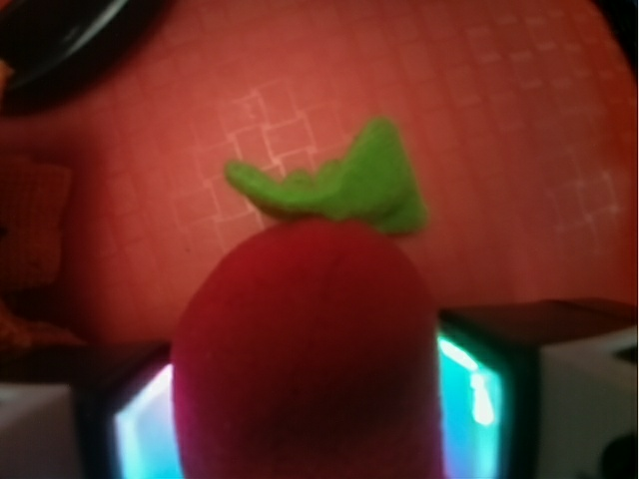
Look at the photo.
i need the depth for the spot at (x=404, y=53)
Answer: 0.071 metres.
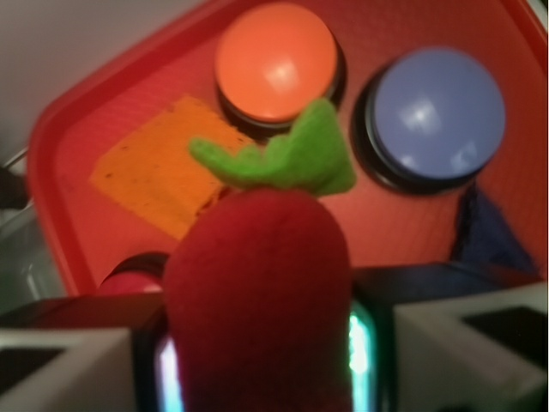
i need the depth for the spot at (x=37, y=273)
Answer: 0.248 metres.
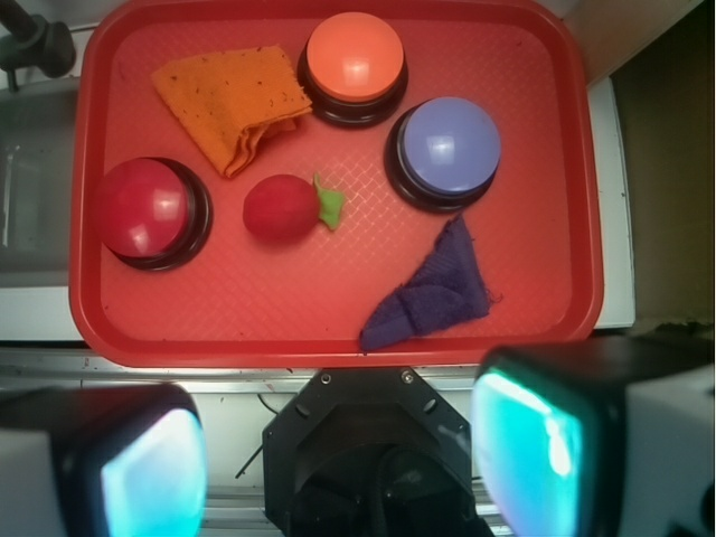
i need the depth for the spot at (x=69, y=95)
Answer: 0.296 metres.
